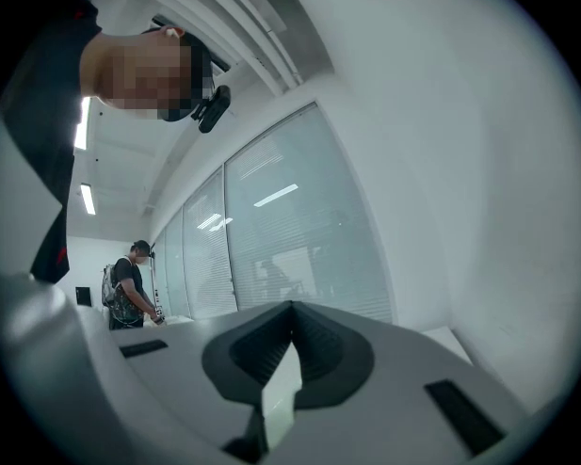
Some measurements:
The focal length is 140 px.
depth at point <240, 221> (centimetres)	109.1
camera depth of point <184, 135> (centimetres)	172.9
point <314, 168> distance from lens (centimetres)	81.6
Distance (point <197, 294>, point <335, 277>) (centimetres)	155.3
distance point <337, 124> to point <314, 168> (centimetres)	34.2
